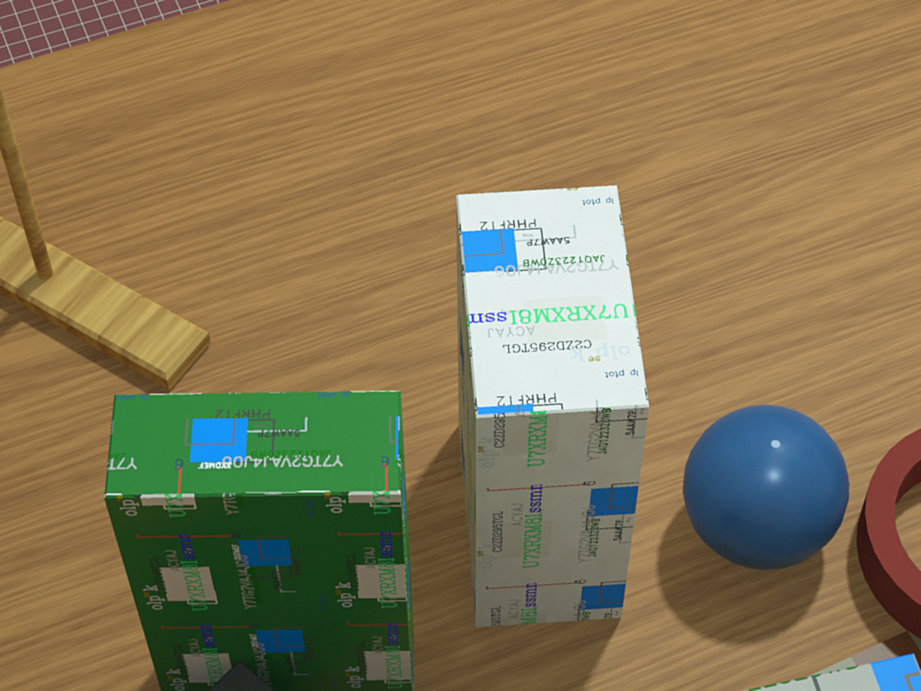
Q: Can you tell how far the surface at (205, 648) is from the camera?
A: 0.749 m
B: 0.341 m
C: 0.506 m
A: A
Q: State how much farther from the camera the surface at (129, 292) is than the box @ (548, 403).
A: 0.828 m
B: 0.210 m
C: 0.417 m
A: B
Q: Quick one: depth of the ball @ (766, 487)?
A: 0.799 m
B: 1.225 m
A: A
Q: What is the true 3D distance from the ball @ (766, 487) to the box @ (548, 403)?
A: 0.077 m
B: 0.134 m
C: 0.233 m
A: B
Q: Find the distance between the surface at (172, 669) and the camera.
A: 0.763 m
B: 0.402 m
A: A
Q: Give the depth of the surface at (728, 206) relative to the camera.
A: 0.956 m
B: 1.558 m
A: A
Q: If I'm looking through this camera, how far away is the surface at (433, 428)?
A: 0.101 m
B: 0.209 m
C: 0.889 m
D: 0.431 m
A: C
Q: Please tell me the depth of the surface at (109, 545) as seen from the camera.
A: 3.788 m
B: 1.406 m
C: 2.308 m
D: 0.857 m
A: D
